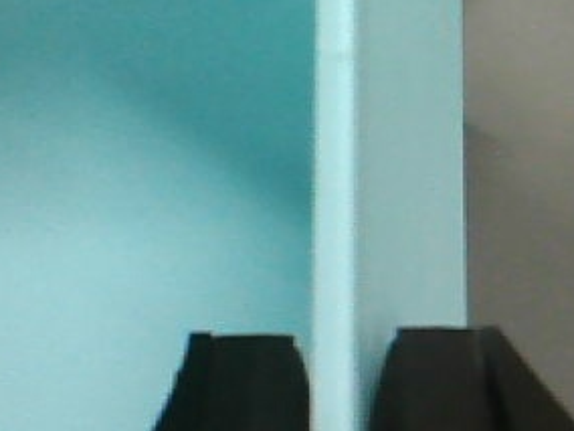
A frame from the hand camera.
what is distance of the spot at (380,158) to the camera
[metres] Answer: Estimated at 0.133 m.
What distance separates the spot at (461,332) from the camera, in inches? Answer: Somewhere near 4.5 in.
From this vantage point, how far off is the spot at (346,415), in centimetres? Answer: About 9.7 cm from the camera.
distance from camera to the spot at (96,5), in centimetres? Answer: The spot at (96,5) sits about 25.8 cm away.
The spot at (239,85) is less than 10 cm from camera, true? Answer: no
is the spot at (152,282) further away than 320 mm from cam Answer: no
